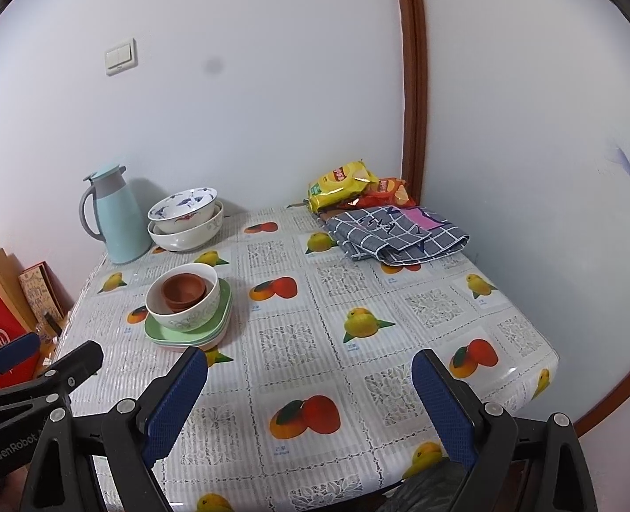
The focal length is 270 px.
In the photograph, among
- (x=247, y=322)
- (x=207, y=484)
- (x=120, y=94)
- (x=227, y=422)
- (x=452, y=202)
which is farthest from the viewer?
(x=452, y=202)

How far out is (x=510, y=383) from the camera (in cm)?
27.5

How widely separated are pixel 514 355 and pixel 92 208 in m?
1.03

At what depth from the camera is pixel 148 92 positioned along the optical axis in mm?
503

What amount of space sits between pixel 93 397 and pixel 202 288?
26.1 centimetres

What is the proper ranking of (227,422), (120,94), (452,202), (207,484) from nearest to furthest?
(207,484) < (227,422) < (120,94) < (452,202)

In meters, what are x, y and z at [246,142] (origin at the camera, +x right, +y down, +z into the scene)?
(-0.181, -0.304, 0.665)

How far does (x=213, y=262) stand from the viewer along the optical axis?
538 millimetres

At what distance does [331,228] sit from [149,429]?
54.6 centimetres

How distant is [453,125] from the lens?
0.61 m

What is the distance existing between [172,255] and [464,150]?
30.47 inches

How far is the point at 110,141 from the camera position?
524 millimetres

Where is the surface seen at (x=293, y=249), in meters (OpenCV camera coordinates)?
(-0.045, -0.015, 0.575)

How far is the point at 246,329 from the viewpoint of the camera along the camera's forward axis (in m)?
0.40

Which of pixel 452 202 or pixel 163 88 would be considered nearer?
pixel 163 88

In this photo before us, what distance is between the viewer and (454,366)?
1.045ft

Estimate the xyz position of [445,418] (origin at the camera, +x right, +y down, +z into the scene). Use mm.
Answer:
(48, 57, 77)

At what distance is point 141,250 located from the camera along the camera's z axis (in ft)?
1.93

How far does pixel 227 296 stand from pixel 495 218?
0.61m

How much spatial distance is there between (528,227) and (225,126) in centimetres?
75.8

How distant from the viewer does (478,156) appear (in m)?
0.55

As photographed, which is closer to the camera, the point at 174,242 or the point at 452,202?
the point at 174,242
